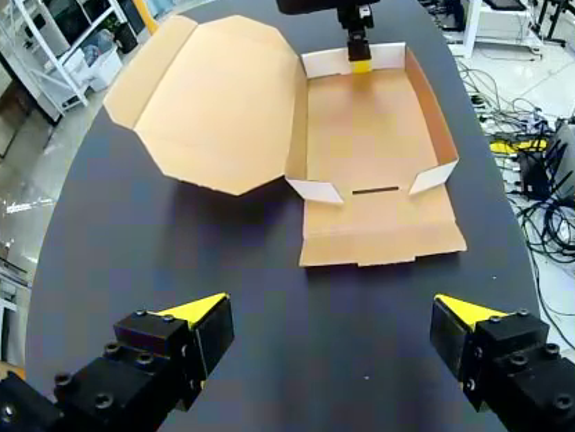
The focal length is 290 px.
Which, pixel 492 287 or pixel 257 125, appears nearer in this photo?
pixel 492 287

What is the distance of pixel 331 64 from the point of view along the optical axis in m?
0.34

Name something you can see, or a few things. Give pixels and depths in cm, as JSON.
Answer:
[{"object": "box", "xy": [372, 140], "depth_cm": 29.0}]

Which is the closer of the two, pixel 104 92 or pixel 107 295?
pixel 107 295

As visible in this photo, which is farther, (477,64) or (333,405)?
(477,64)

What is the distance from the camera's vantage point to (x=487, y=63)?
125.3 centimetres

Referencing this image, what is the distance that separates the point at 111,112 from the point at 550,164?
50.44 inches

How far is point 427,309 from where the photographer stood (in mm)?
208

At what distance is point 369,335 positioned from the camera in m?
0.21

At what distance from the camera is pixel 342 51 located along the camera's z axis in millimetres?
322

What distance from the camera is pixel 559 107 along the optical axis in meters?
1.00

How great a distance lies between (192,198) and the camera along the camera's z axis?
1.061 ft

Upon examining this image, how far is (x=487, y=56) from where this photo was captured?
1280mm

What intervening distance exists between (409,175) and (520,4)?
1.92 m

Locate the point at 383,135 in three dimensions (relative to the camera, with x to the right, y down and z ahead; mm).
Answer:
(101, -86, 290)

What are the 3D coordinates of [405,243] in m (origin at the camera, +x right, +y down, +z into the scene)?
(0.098, 0.024, 0.230)

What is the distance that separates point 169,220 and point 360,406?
270 millimetres

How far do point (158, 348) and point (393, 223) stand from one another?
0.22m
